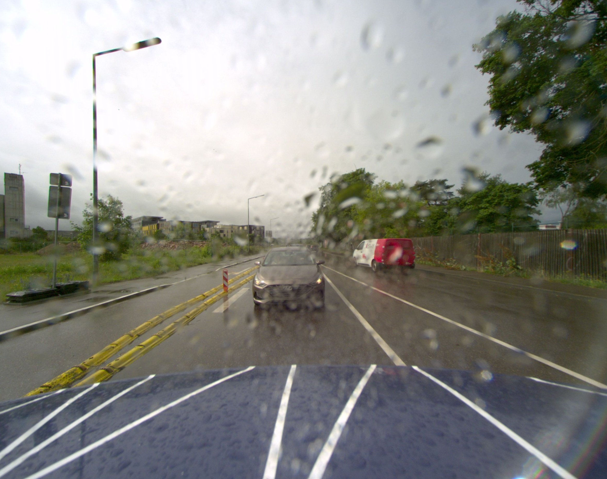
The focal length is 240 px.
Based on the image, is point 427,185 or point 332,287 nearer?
point 332,287

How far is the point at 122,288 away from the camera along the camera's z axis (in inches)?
343

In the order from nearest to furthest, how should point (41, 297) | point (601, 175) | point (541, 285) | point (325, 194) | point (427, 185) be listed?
1. point (41, 297)
2. point (541, 285)
3. point (601, 175)
4. point (325, 194)
5. point (427, 185)

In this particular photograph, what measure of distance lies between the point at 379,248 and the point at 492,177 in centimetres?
6648

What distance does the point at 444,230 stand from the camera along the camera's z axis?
5839cm

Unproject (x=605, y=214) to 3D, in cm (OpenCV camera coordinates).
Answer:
(6541, -536, 5427)

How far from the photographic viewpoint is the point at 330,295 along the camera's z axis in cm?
753

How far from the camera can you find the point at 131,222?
1870cm

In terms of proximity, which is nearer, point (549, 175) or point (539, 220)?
point (549, 175)

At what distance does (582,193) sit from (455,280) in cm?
1072

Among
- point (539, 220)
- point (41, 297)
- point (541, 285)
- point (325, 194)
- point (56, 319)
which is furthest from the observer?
point (539, 220)

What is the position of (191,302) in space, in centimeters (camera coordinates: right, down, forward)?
(-332, 186, 675)

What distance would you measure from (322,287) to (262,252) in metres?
39.6

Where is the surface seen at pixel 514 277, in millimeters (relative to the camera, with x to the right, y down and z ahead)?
(9534, 1726, 11062)

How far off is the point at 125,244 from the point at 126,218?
2.31 meters

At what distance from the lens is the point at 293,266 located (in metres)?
7.47

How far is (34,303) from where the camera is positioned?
5732mm

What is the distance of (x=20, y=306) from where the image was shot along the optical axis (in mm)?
5432

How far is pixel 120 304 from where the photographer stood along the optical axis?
642 centimetres

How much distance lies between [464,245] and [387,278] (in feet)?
21.4

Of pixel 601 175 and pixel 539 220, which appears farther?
pixel 539 220

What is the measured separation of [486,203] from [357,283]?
206 feet

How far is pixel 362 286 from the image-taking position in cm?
916
